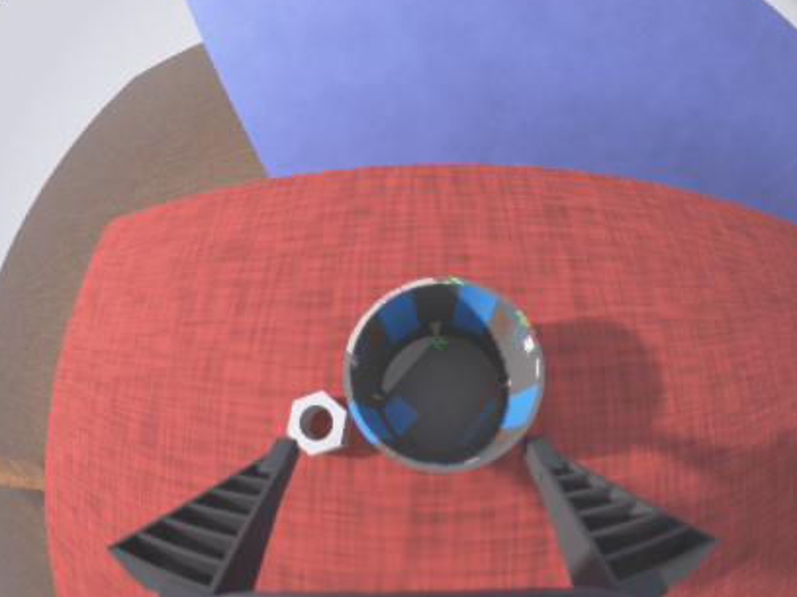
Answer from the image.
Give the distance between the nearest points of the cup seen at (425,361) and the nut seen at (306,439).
11 mm

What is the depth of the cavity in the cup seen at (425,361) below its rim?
46 mm

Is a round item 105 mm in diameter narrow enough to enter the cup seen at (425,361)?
Nope

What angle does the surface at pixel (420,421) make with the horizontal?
0 deg

